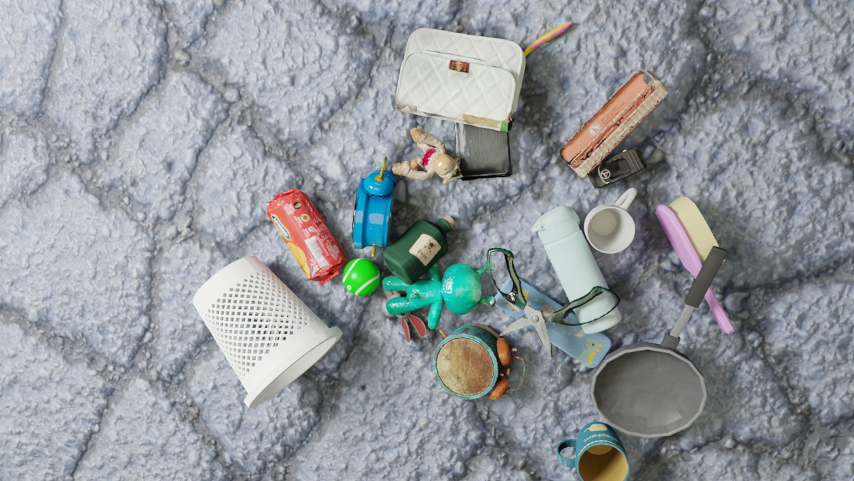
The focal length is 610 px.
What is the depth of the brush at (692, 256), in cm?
95.3
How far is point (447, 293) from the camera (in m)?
0.996
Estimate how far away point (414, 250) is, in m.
0.990
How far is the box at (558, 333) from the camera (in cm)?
103.4
